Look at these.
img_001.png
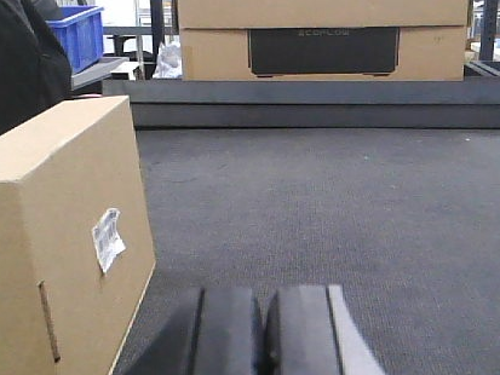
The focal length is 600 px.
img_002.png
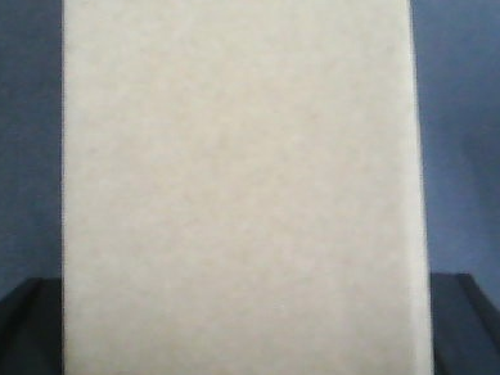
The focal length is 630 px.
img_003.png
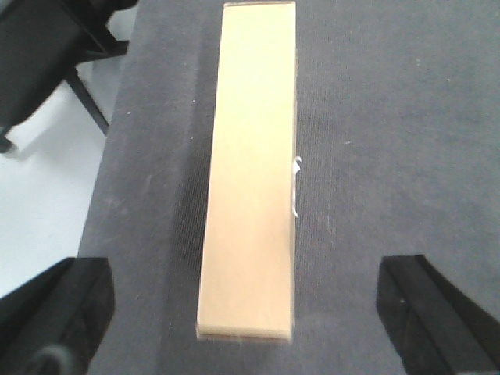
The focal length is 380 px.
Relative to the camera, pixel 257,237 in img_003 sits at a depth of 20cm.
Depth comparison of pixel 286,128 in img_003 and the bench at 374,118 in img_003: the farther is the bench at 374,118 in img_003.
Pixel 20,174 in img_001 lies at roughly 28cm from the camera.
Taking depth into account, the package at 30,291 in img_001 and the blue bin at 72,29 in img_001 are 147cm apart.
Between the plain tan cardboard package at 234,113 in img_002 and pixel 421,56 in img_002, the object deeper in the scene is pixel 421,56 in img_002.
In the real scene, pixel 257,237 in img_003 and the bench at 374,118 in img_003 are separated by 24cm, point to point.
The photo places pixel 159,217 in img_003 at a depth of 38cm.
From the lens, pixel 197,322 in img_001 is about 9cm away.
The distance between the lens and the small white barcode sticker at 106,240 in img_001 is 39cm.
